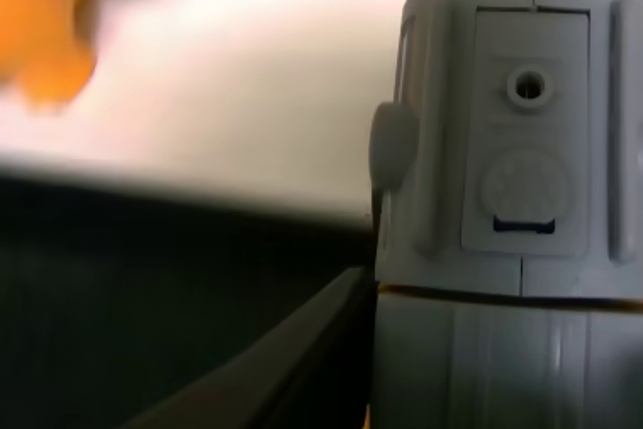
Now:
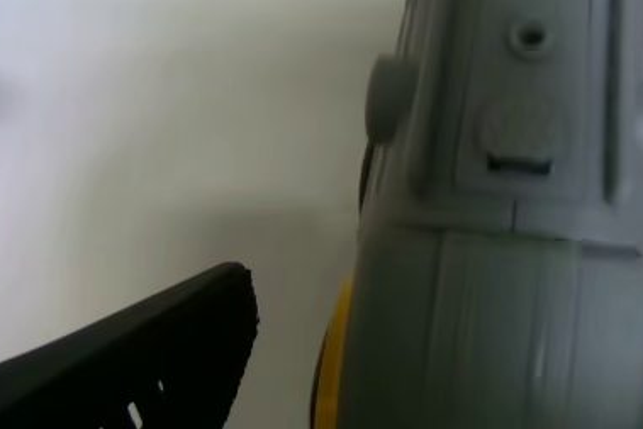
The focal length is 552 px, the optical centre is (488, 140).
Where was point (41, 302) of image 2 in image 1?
[223, 113]
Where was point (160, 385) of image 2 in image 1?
on the gripper
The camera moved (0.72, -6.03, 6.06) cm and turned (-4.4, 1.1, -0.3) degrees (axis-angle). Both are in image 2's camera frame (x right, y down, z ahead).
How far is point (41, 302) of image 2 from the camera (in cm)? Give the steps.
Same point in image 1: (223, 113)
Lens distortion: small
Without the rotation = (223, 113) rotated by (4.4, -1.1, 0.3) degrees = (208, 68)
Shift in y = 68 − 302 = -234 px
Pixels from centre = 68 − 140 = -72 px
Depth = (focal length × move down − pixels from centre × move ahead) ÷ shift = (552 × (-6.03) − (-72) × 6.06) ÷ (-234) = (-3328.56 − (-436.32)) ÷ (-234) = -2892.24 ÷ (-234) = 12.4 cm
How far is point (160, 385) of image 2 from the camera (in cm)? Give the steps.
Same point in image 1: it moves with the camera, so can't triangulate
Depth by eye ≈ 7.5 cm
